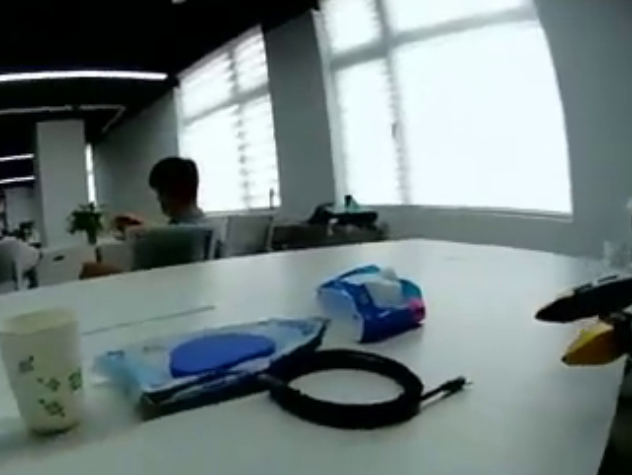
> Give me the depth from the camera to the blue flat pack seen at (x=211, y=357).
about 1.2 feet
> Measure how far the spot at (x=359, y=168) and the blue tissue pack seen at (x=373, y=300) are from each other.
about 8.8 feet
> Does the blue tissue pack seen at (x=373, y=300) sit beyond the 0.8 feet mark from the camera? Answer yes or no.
yes
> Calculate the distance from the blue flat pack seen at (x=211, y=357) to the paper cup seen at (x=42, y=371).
about 0.6 feet
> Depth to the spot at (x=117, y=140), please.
about 18.4 feet
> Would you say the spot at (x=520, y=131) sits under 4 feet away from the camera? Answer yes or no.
no
